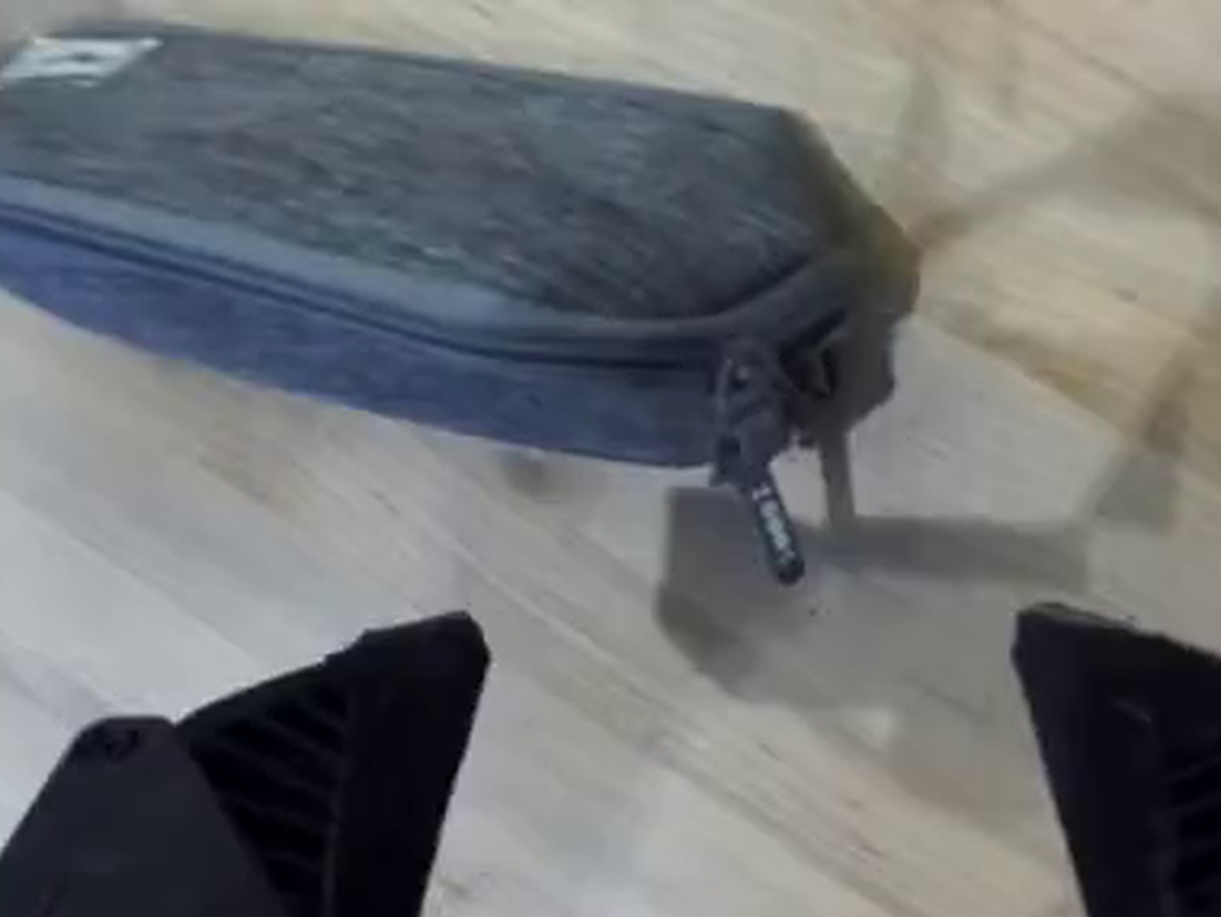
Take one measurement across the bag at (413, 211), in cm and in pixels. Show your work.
True size ≈ 21.0 cm
Endpoints: (8, 64), (888, 383)
Size in the image = √((888 − 8)² + (383 − 64)²) = 936 px
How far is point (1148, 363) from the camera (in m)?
0.254
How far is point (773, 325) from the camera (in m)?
0.214
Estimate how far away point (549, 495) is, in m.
0.306
